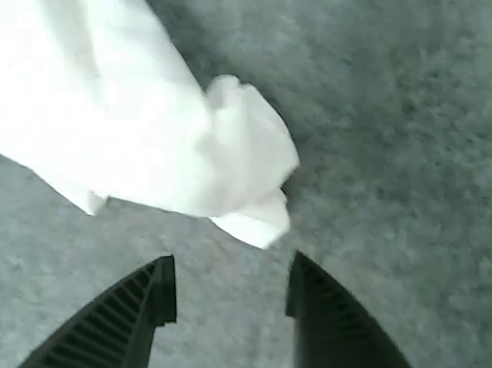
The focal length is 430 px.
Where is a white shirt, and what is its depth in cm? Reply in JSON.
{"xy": [97, 109], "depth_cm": 15.8}
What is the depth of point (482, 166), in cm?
19.4
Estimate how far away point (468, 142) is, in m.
0.19
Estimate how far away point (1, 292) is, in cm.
21.9
